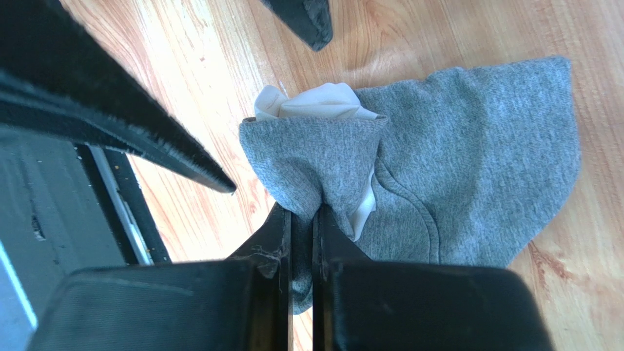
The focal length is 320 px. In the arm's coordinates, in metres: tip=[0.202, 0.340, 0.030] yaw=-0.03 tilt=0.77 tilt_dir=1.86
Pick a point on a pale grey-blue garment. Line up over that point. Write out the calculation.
Pale grey-blue garment: at (469, 144)
Spot straight below the gripper: (317, 201)
Gap right in the picture ≈ 0.068 m
Gap up in the picture ≈ 0.032 m
Picture right, in the arm's axes = (cos(yaw), sin(yaw)) = (cos(-0.03), sin(-0.03)) = (1.000, -0.030)
Picture up, in the arm's axes = (-sin(yaw), cos(yaw)) = (0.030, 1.000)
Move = gap right * picture right + gap up * picture up = 0.068 * (1.000, -0.030) + 0.032 * (0.030, 1.000) = (0.069, 0.030) m
Goal = tip + move = (0.202, 0.340) + (0.069, 0.030) = (0.271, 0.370) m
Length of the move = sqrt(0.069^2 + 0.030^2) = 0.075 m
Lined up before moving (within 0.02 m)? 0.075 >= 0.02, so no
